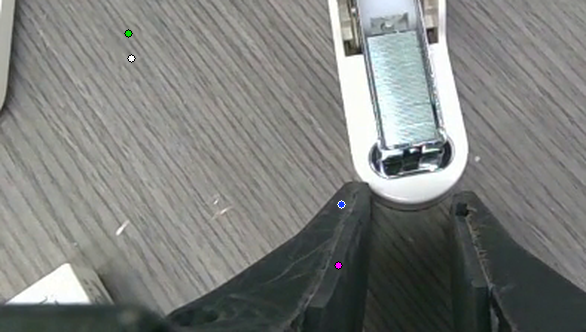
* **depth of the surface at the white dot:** 7 in
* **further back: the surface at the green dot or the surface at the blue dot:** the surface at the green dot
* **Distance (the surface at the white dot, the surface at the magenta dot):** 4 in
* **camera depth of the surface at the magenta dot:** 4 in
